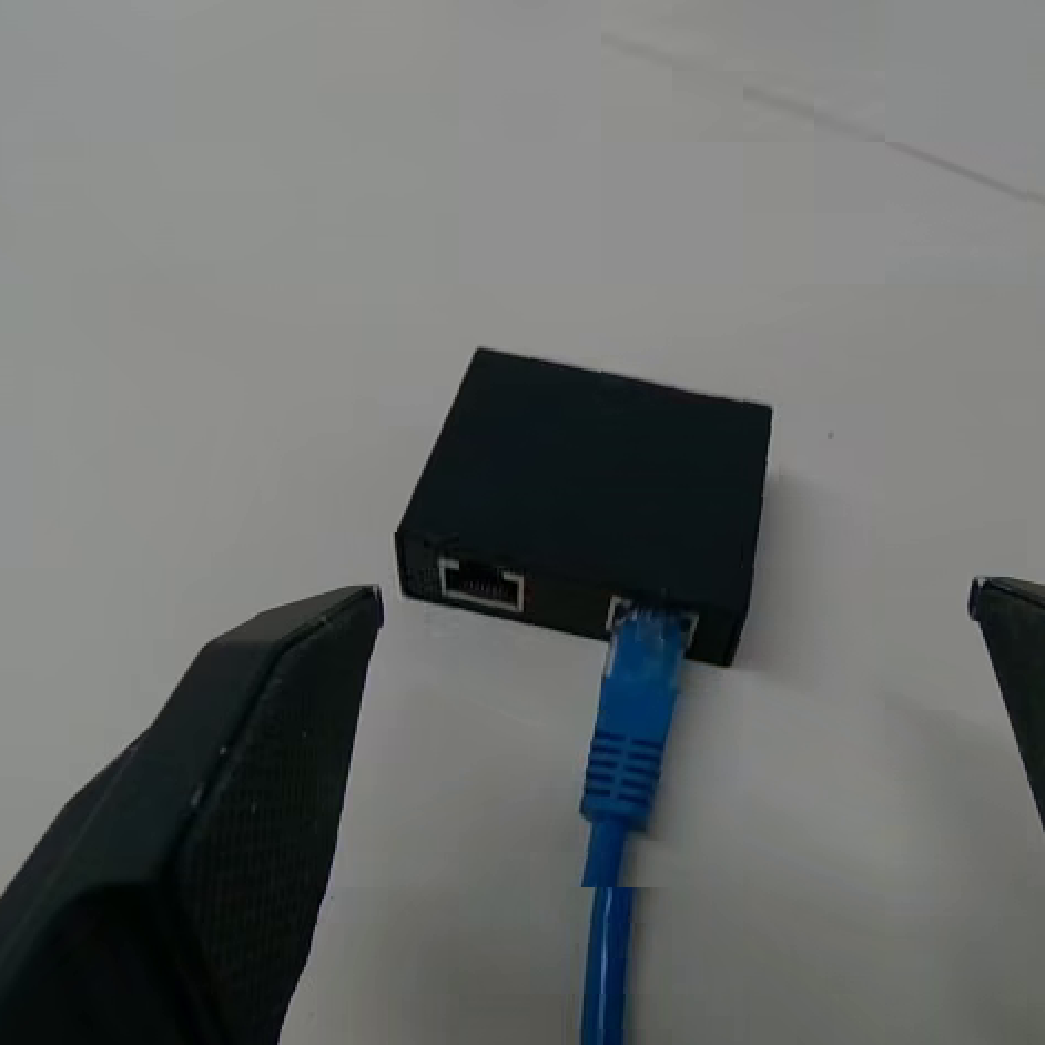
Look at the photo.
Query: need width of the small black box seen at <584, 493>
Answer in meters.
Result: 0.056
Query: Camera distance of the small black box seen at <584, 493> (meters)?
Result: 0.147
